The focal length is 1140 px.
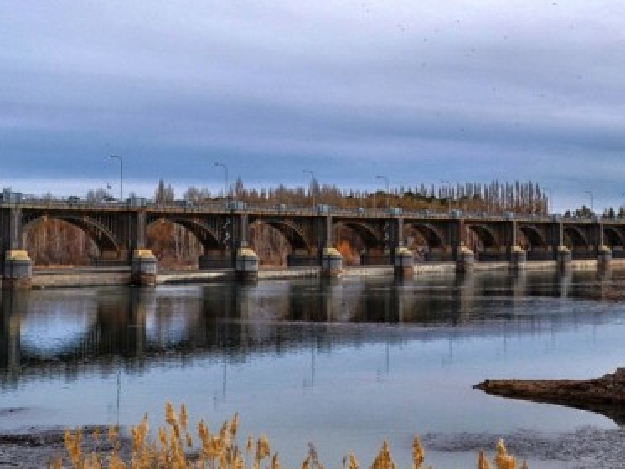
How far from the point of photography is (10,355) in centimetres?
5234

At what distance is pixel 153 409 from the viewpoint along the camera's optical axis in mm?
33301

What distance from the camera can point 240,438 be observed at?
2609 cm

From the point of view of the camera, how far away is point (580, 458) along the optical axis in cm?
2443

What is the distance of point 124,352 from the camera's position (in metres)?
52.7

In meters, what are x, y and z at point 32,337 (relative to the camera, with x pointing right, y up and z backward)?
(-14.50, -5.28, -61.33)

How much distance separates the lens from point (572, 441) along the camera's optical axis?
26.7 metres

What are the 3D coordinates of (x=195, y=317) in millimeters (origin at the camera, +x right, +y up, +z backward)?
(-7344, -5178, -73691)

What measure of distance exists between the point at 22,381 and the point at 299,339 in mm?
18043

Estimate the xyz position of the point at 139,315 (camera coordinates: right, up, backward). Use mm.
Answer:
(-11129, -5192, -75877)

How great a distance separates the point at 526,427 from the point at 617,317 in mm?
43850

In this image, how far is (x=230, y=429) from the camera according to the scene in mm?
9546

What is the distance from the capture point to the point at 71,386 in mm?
40377

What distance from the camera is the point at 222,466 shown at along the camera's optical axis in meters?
9.29
